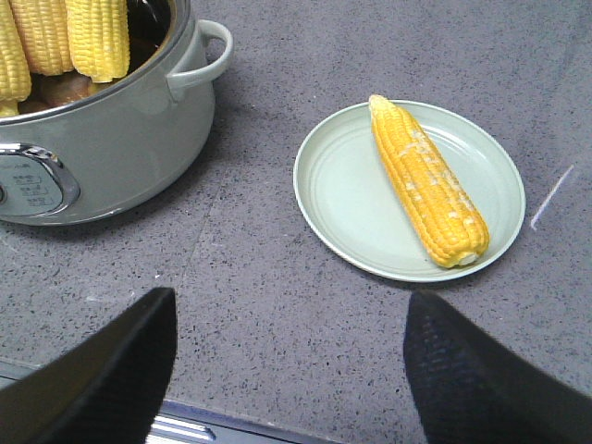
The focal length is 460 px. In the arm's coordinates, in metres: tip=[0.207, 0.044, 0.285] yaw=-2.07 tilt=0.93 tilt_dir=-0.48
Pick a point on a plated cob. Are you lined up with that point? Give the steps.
Plated cob: at (427, 182)
Going straight down, the gripper lands at: (298, 431)
Error right in the picture ≈ 0.101 m
Error up in the picture ≈ 0.174 m
Picture right, in the arm's axes = (cos(yaw), sin(yaw)) = (cos(-2.07), sin(-2.07)) = (-0.479, -0.878)
Picture up, in the arm's axes = (-sin(yaw), cos(yaw)) = (0.878, -0.479)
Move = error right × picture right + error up × picture up = 0.101 × (-0.479, -0.878) + 0.174 × (0.878, -0.479) = (0.104, -0.172) m
Goal = tip + move = (0.207, 0.044) + (0.104, -0.172) = (0.311, -0.128) m
Distance to move = √(0.104² + (-0.172)²) = 0.201 m
Lined up (within 0.02 m)? 0.201 ≥ 0.02, so no
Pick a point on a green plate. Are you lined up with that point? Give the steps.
Green plate: at (338, 199)
Going straight down, the gripper lands at: (298, 431)
Error right in the picture ≈ 0.034 m
Error up in the picture ≈ 0.186 m
Picture right, in the arm's axes = (cos(yaw), sin(yaw)) = (cos(-2.07), sin(-2.07)) = (-0.479, -0.878)
Picture up, in the arm's axes = (-sin(yaw), cos(yaw)) = (0.878, -0.479)
Move = error right × picture right + error up × picture up = 0.034 × (-0.479, -0.878) + 0.186 × (0.878, -0.479) = (0.147, -0.119) m
Goal = tip + move = (0.207, 0.044) + (0.147, -0.119) = (0.354, -0.075) m
Distance to move = √(0.147² + (-0.119)²) = 0.189 m
Lined up (within 0.02 m)? 0.189 ≥ 0.02, so no
